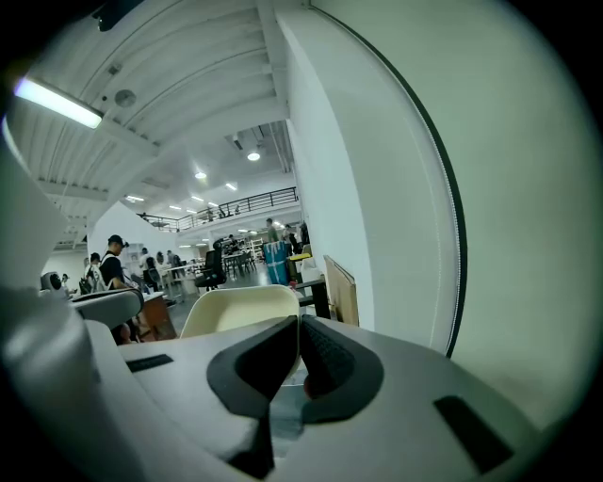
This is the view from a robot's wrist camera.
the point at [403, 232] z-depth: 8.7 inches.
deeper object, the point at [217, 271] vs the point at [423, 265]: The point at [217, 271].
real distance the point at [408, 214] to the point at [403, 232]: 1.4 inches.
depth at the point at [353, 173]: 8.7 inches.
